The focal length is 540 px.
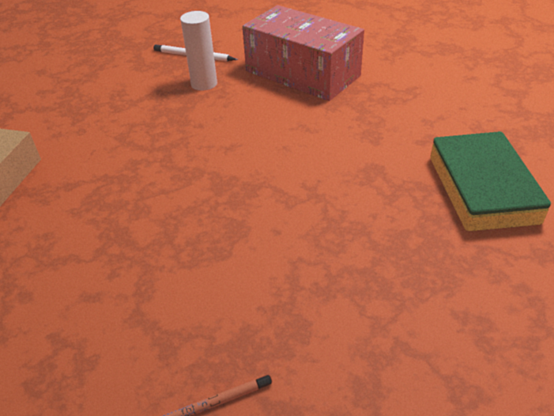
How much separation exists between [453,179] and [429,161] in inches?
2.39

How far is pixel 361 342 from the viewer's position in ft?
1.34

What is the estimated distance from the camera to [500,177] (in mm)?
498

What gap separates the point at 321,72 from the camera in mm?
630

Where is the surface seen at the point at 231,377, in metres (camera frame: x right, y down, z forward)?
(-0.032, 0.122, 0.391)

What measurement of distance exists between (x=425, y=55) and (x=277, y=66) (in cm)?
20.4

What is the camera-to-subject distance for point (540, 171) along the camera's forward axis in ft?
1.78

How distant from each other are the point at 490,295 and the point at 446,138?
6.90 inches

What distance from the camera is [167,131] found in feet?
2.02

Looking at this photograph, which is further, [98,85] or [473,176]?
[98,85]

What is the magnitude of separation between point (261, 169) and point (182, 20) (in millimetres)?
208

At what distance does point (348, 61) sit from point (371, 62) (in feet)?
0.26

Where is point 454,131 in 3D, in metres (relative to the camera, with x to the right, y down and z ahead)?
(0.193, -0.083, 0.596)

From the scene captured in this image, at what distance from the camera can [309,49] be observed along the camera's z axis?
24.48 inches

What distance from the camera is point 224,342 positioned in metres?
0.41

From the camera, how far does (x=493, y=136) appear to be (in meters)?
0.54

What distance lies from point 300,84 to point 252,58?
0.08m

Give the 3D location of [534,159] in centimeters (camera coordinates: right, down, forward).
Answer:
(26.1, -4.9, 55.7)

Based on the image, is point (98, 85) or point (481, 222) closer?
point (481, 222)

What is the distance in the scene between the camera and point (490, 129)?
59.7cm
